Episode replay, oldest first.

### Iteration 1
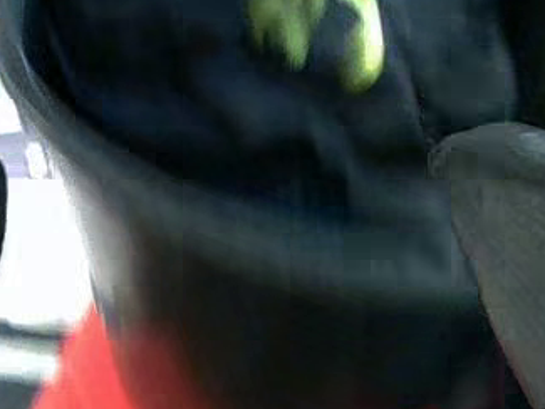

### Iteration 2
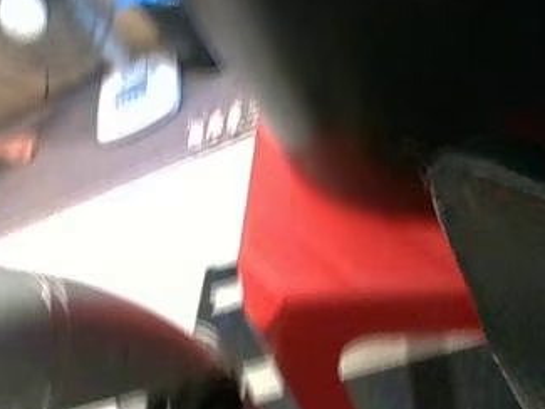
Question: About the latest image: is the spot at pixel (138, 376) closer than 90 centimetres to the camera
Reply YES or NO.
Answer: YES

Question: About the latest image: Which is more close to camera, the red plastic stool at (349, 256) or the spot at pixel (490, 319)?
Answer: Should be the spot at pixel (490, 319).

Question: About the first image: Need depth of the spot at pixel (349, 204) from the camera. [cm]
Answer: I'd estimate 32.9 centimetres.

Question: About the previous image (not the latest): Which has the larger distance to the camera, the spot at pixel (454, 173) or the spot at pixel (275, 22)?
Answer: That would be the spot at pixel (275, 22).

